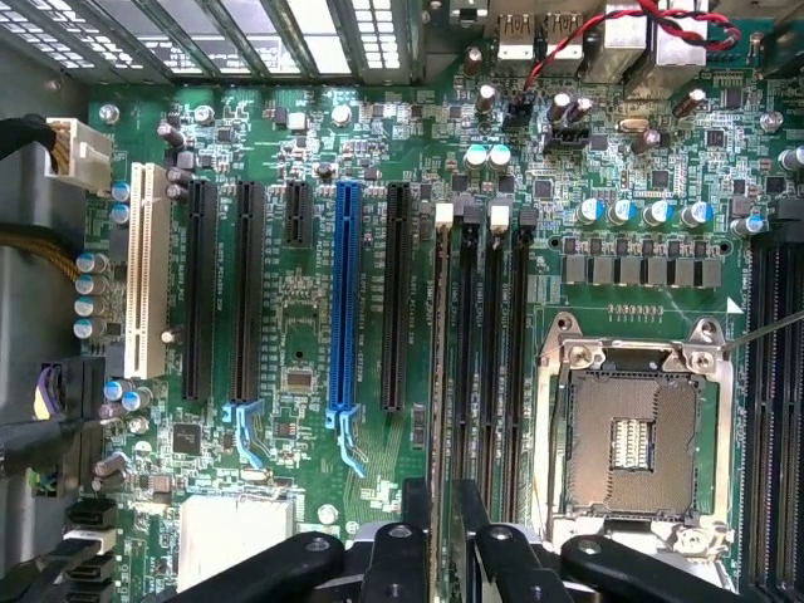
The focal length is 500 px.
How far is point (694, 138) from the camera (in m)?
0.196
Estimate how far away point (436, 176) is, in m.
0.203
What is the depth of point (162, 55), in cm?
18.9
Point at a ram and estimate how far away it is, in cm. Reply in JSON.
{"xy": [441, 364], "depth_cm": 19.6}
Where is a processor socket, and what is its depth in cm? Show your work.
Location: (635, 446)
Opposite edges: (533, 432), (731, 439)
Apparent size = √((731 − 533)² + (439 − 432)²) = 198 px
Real size ≈ 7.8 cm
Distance from the camera = focal length × real size ÷ apparent size = 500 × 7.8 ÷ 198 = 19.7 cm
